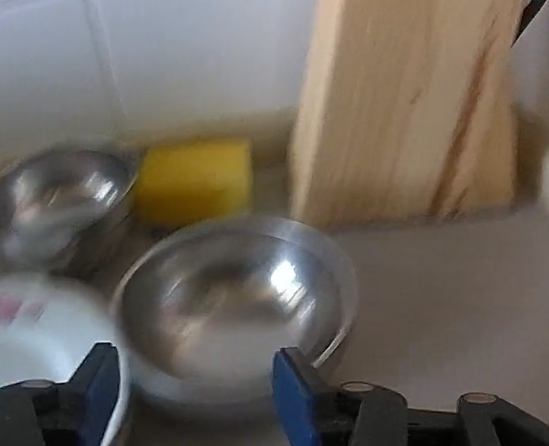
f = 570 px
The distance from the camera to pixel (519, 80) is 15.8 in.
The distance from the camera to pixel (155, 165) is 15.4 in.
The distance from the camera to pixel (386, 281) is 13.3 in.
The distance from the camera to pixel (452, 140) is 13.5 in.
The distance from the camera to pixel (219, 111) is 17.1 in.
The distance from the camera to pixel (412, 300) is 12.7 in.
